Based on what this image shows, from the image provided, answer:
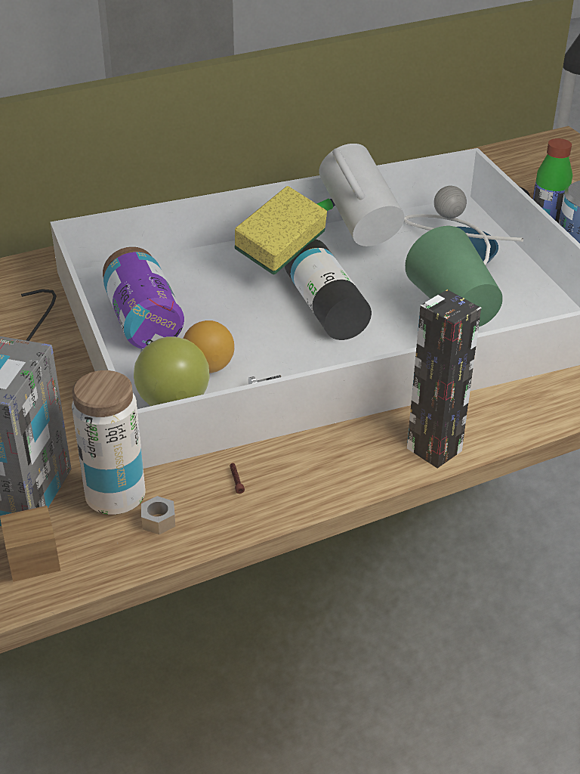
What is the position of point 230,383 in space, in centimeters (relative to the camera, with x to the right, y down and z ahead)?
(-6.7, -0.4, 128.7)

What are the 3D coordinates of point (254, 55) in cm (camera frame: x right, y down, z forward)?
(-4.9, -45.4, 155.5)

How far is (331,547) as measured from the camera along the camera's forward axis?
2145 millimetres

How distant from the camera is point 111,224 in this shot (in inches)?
57.01

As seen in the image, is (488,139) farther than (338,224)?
Yes

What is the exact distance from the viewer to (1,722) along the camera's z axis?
1840 millimetres

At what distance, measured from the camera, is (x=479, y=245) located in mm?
1503

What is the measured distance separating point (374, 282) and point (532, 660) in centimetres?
83.6

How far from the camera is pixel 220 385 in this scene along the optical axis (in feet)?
4.215

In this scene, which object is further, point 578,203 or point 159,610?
point 159,610

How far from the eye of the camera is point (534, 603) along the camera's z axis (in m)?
2.041

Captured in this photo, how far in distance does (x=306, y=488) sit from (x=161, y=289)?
0.314 metres

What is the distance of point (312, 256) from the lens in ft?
4.551

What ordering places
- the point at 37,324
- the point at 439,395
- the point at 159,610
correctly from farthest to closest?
the point at 159,610, the point at 37,324, the point at 439,395

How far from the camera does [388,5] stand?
3.959 m

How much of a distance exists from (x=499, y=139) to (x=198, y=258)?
61.5cm

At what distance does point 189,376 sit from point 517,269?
50.7 cm
